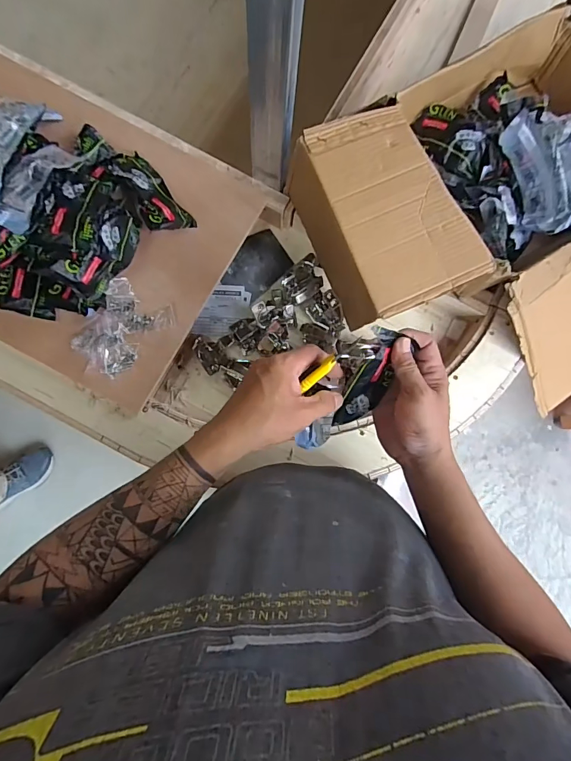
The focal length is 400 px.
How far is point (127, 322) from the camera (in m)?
0.540
